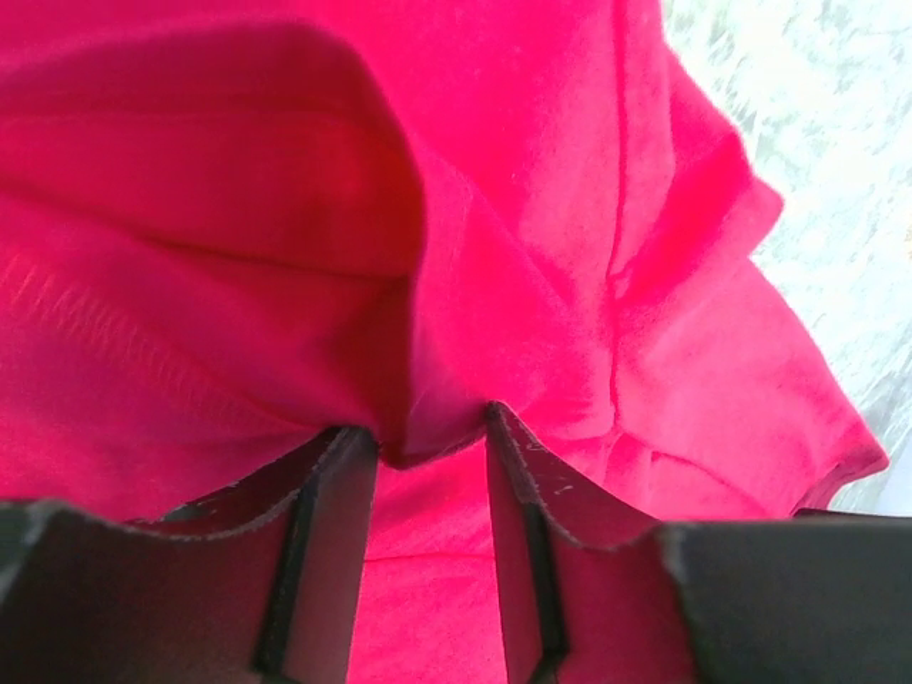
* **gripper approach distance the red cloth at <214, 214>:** 0.009 m
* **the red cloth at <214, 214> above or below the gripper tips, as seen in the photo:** above
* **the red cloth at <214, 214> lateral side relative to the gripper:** left
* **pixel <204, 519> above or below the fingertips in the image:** below
